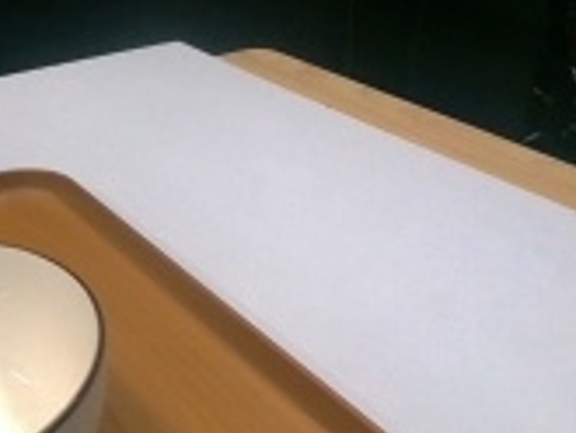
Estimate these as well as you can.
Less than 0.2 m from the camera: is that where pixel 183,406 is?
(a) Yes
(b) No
b
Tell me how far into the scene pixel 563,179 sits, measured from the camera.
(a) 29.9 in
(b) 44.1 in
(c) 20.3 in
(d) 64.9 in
c
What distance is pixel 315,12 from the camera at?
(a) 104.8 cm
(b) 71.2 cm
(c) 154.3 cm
c
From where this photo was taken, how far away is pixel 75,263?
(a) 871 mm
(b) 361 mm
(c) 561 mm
b
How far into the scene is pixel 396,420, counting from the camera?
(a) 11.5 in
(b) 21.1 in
a
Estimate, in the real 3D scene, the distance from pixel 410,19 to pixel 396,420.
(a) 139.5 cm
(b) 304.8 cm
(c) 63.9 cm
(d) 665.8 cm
a
